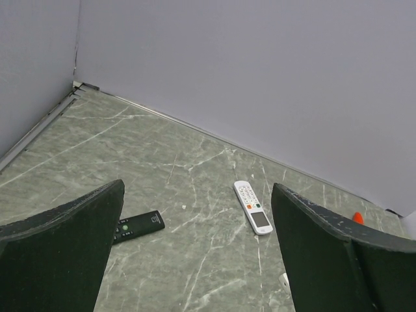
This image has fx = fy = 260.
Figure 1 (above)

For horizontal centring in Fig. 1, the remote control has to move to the right.
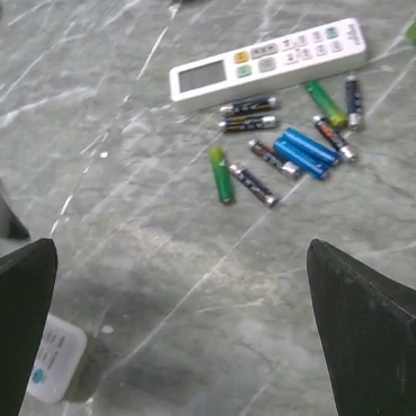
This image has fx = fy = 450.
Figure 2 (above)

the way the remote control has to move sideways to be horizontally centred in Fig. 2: right.
